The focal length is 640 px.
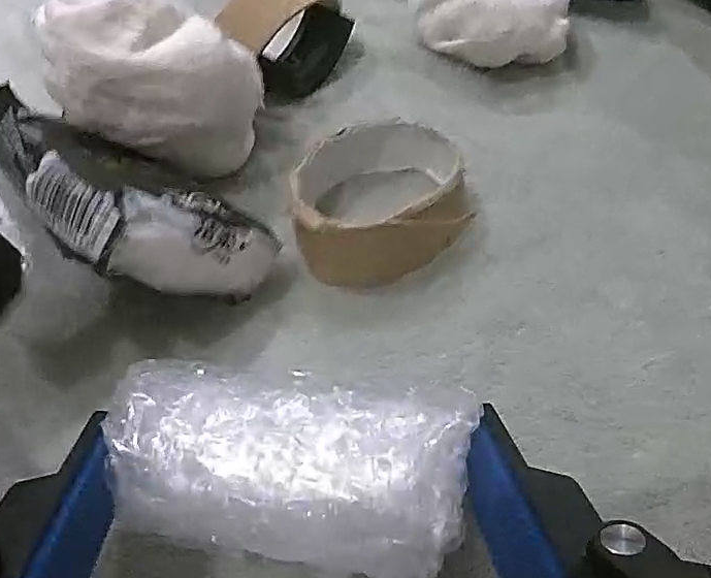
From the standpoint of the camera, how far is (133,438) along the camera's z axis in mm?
106

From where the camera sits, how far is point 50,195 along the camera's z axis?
0.125 m

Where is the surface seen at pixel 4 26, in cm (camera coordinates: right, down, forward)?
(-20.9, -15.7, 31.5)

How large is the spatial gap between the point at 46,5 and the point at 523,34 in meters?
0.161

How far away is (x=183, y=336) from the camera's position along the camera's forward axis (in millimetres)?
153

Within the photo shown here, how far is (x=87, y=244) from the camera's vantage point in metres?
0.120

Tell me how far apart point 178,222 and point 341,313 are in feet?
0.153

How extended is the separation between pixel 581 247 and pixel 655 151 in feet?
0.188

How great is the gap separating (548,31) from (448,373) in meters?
0.140

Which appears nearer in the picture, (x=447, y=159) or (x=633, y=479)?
(x=633, y=479)

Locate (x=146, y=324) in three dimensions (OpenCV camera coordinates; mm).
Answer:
(-53, 10, 156)

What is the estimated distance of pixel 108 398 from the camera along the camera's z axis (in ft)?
0.466

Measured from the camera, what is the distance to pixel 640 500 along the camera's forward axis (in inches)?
4.67

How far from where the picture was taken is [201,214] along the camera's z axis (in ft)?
0.458

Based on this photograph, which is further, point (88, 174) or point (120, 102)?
point (120, 102)

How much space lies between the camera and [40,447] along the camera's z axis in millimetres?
133

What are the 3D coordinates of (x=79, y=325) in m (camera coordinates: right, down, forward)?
(-0.071, 0.010, 0.154)

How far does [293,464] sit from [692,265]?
0.407 ft

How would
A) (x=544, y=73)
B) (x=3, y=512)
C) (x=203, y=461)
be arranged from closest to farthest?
1. (x=3, y=512)
2. (x=203, y=461)
3. (x=544, y=73)

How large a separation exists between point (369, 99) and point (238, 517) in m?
0.158

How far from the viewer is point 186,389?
0.113m

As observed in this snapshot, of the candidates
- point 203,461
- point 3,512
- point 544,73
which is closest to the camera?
point 3,512
